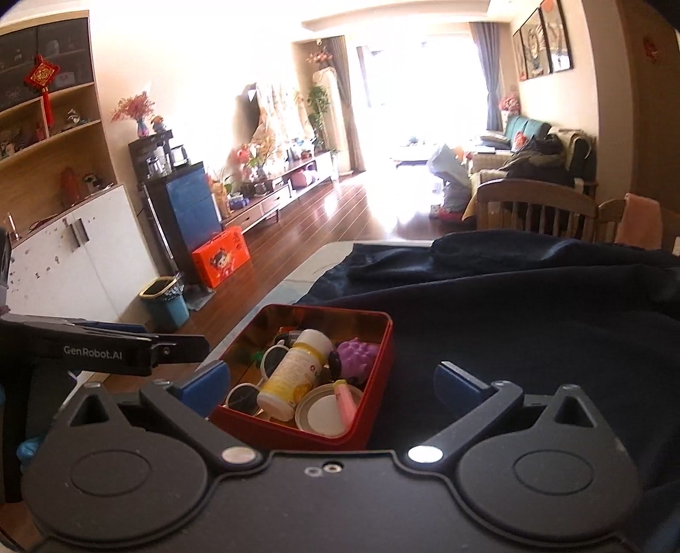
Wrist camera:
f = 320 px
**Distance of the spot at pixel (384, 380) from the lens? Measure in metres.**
roughly 0.35 meters

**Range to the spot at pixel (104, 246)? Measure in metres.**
roughly 1.50 meters

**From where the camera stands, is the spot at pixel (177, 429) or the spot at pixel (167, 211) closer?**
the spot at pixel (177, 429)

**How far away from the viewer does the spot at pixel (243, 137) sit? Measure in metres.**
roughly 3.01 meters

